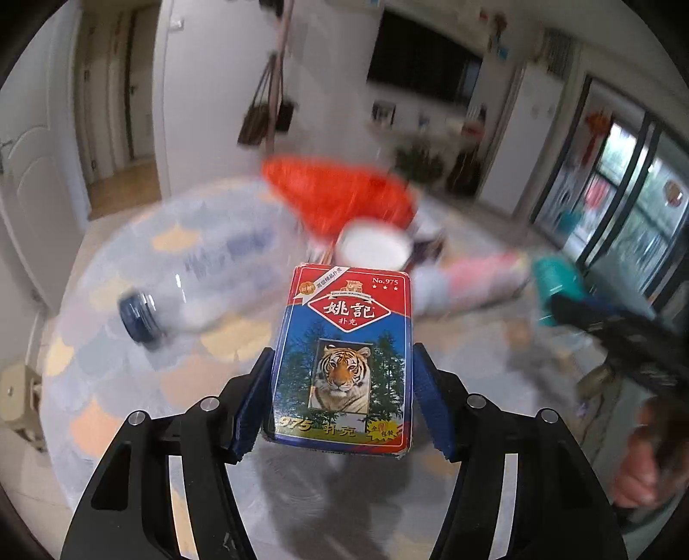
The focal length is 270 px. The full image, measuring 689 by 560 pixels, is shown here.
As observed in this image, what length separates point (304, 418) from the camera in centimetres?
8.7

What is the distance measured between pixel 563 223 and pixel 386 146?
3.057m

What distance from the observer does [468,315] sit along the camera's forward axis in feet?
0.817

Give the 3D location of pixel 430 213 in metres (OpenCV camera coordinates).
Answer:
(0.131, -0.110, 0.381)

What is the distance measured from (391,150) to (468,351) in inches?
83.34

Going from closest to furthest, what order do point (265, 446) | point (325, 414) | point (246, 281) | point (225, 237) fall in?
point (325, 414) < point (265, 446) < point (246, 281) < point (225, 237)

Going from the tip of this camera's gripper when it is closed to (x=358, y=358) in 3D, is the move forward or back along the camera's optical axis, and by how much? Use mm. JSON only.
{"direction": "back", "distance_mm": 31}

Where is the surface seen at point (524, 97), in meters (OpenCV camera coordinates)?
(1.737, -1.813, 1.604)

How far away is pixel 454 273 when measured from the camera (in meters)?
0.211

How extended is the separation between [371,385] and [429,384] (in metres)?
0.021

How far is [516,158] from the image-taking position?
2061 mm

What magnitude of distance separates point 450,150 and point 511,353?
8.345 ft

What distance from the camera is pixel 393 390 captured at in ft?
0.306

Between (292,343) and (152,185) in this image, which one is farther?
(152,185)

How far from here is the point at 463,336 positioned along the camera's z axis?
22.8 cm

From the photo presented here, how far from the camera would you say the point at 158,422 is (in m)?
0.063

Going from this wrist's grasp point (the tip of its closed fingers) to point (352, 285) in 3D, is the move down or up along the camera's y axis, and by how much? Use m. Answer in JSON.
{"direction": "up", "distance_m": 0.035}

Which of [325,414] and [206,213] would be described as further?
[206,213]

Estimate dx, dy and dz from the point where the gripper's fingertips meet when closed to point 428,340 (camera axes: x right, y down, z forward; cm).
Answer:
(7.3, 1.3, 8.8)

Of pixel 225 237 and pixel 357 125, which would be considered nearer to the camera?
pixel 225 237

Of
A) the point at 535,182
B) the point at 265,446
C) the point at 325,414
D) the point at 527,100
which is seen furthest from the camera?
the point at 535,182

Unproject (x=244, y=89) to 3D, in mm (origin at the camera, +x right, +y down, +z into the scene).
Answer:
(-591, -1158, 1167)

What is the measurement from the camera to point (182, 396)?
0.144 m

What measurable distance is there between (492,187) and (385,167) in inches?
50.22

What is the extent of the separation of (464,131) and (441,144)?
0.266 m

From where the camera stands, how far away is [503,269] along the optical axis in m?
0.231

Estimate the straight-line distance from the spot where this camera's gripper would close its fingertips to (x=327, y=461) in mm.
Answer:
74
